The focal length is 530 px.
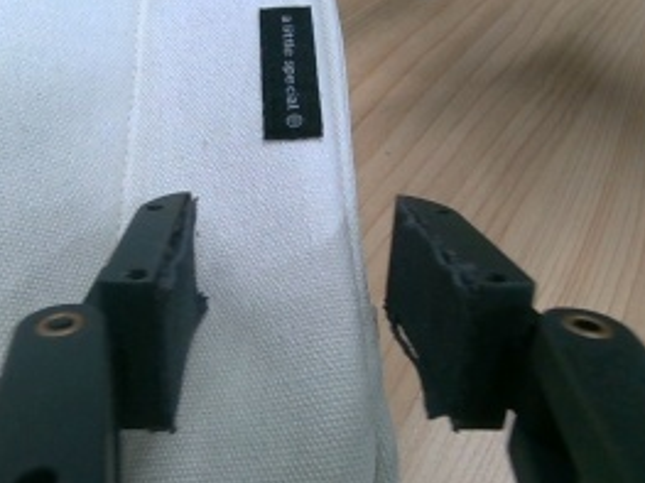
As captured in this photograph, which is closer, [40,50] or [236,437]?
[236,437]

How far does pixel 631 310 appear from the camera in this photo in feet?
0.646

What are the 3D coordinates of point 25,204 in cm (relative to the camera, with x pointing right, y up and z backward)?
(-6.4, 0.8, -10.9)

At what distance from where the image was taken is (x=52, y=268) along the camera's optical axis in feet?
0.340

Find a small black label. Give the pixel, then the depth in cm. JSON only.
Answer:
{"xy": [293, 72], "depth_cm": 13.6}

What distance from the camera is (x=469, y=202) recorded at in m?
0.195

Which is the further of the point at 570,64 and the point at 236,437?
the point at 570,64

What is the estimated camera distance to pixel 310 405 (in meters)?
0.092

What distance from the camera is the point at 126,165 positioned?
0.125 meters

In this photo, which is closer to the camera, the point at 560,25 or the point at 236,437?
the point at 236,437

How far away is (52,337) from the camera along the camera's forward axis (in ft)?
0.216

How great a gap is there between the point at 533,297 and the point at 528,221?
0.133 meters

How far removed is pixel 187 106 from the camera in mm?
134

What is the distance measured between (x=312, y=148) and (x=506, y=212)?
103mm

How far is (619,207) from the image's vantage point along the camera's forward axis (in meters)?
0.223

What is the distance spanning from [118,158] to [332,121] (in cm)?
5.2

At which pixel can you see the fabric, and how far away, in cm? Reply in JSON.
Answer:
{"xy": [45, 175], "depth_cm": 11.5}

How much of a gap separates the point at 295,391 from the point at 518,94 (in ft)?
0.625

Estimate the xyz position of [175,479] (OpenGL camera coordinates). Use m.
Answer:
(-0.026, -0.042, -0.090)
